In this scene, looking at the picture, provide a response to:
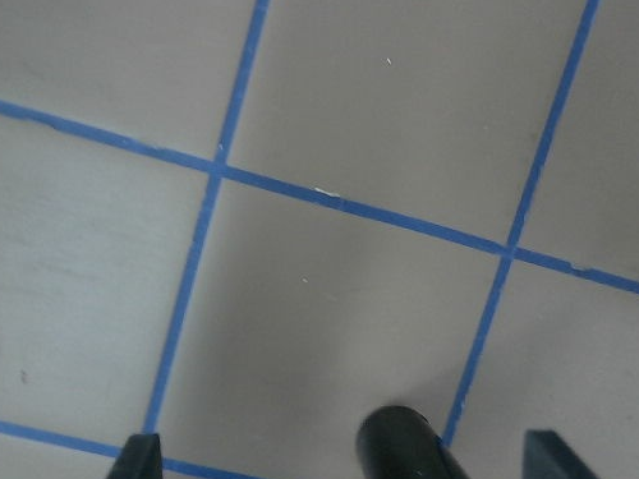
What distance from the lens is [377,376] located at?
48.6 centimetres

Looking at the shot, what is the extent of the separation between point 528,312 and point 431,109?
0.607 ft

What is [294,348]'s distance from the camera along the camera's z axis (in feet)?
1.553

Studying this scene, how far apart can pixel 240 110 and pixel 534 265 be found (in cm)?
26.6

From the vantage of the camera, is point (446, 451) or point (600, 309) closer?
point (446, 451)

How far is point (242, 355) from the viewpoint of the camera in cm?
46.9

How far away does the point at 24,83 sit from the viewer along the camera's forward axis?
417 mm

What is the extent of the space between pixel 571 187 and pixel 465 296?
0.400 feet

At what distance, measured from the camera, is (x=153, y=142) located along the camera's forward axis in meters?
0.435

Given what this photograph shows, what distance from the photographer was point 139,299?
0.452 meters

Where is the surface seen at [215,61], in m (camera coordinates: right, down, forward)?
(-0.077, -0.131, 0.432)

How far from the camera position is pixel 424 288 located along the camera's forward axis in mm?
479

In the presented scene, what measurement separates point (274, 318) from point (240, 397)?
0.231ft

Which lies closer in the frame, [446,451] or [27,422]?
[446,451]

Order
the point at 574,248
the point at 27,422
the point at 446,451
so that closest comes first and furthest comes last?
the point at 446,451, the point at 27,422, the point at 574,248

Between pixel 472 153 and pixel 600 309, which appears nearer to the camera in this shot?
pixel 472 153

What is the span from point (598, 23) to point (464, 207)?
17.5cm

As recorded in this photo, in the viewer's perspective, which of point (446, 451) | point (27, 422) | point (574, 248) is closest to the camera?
point (446, 451)

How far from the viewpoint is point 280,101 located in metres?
0.442

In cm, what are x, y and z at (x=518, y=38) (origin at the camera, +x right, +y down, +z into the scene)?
(15.2, -15.4, 45.7)

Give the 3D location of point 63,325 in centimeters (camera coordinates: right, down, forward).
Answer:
(-19.7, 6.6, 44.8)

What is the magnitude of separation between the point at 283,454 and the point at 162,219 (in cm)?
21.5

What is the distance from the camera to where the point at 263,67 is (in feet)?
1.433
